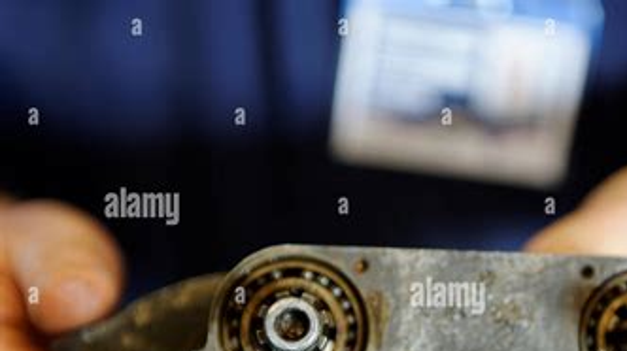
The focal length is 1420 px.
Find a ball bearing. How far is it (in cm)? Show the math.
Position in the image: (293, 331)
Opposite edges: (221, 316), (365, 346)
Size in the image = sqrt((365 - 221)**2 + (346 - 316)**2) = 147 px
Physical size ~ 3.6 cm
Distance = focal length * physical size / size in the image = 1420 * 3.6 / 147 = 34.8 cm
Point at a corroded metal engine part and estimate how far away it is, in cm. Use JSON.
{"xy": [452, 348], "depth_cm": 35.0}
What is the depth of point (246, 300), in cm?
34.2
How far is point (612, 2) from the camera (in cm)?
42.7
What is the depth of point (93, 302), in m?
0.399
